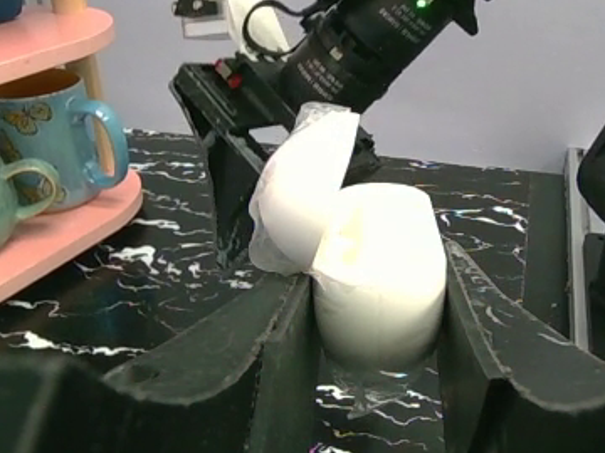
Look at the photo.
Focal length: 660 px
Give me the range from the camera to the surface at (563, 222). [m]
0.641 m.
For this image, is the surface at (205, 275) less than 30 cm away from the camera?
Nope.
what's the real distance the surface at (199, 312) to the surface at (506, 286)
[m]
0.259 m.
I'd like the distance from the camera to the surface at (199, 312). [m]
0.550 m.
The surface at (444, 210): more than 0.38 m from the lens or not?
Yep.
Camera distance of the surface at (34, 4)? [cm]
66.1 cm.
